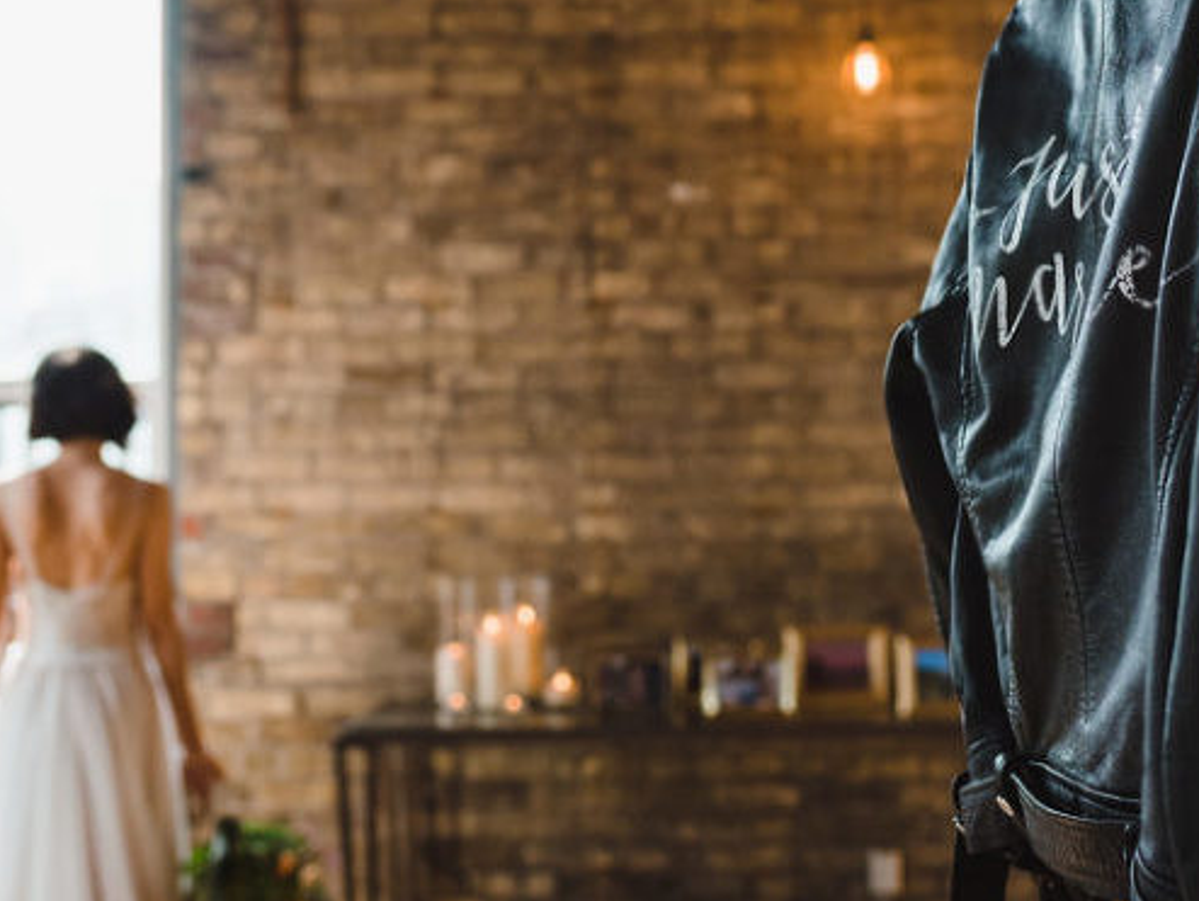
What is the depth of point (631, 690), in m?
4.488
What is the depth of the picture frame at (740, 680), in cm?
444.9
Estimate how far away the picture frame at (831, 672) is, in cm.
441.8
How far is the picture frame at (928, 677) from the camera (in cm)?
439.5
